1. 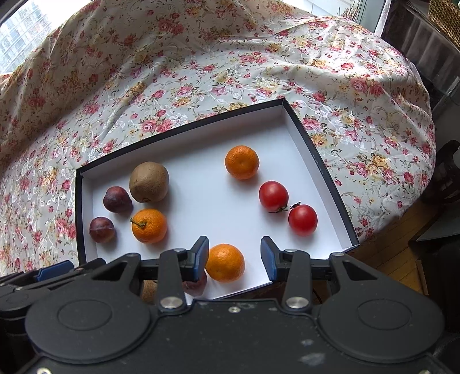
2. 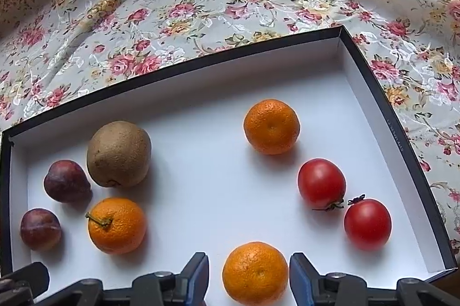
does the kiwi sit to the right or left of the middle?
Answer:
left
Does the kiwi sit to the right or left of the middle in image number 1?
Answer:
left
